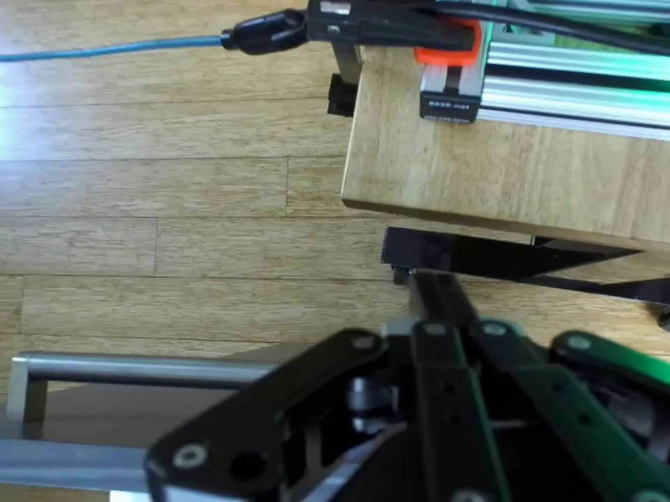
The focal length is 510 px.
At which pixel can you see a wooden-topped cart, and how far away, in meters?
[552,182], 0.339 meters

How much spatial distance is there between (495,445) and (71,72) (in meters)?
1.422

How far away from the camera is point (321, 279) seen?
1.101 metres

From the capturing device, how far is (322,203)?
1.119 meters

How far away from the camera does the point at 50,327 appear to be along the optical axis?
120.1 cm

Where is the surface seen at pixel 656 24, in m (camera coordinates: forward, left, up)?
(0.328, -0.206, 0.146)

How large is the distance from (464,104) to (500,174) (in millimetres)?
55

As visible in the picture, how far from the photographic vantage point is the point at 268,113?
116.2 centimetres

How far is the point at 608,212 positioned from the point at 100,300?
1.125 metres

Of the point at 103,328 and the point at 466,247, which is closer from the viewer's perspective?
the point at 466,247

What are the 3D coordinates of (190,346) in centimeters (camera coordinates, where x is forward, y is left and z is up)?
(114.0, 32.2, -21.4)

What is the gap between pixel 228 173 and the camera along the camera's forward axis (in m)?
1.162

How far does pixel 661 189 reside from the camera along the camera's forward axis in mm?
330

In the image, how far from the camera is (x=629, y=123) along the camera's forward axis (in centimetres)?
32.6

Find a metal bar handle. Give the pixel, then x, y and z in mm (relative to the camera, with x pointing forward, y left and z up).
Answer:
(147, 369), at (263, 96, -61)

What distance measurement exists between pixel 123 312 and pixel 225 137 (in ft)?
1.516

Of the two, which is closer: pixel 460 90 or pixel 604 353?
pixel 604 353

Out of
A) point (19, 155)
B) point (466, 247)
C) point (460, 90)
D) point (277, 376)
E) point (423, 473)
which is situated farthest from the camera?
point (19, 155)

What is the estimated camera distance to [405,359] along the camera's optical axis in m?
0.120
